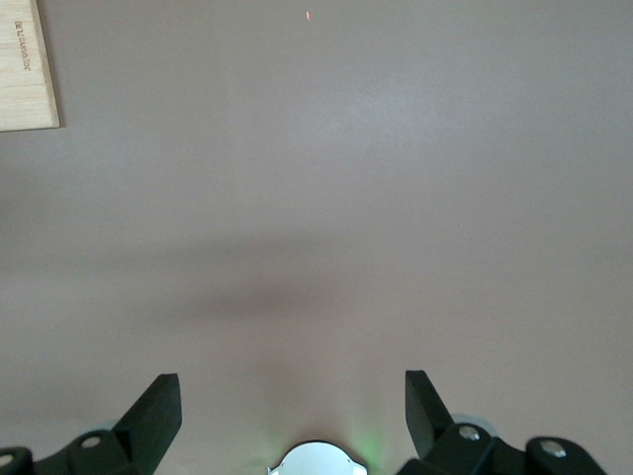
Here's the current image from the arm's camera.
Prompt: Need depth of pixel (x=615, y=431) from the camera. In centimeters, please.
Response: 69.5

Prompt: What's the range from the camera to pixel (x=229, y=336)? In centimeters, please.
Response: 68.0

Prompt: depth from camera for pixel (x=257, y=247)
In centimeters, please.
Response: 64.9

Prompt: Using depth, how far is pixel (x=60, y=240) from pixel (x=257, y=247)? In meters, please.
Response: 0.342

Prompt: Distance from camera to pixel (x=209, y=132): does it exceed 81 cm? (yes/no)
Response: no

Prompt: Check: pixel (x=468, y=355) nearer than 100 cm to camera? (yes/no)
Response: yes

